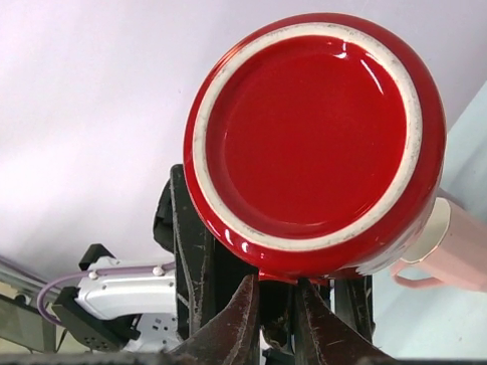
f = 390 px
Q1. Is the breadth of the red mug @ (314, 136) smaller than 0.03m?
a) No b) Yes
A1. a)

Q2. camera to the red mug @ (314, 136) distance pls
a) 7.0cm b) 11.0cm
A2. b)

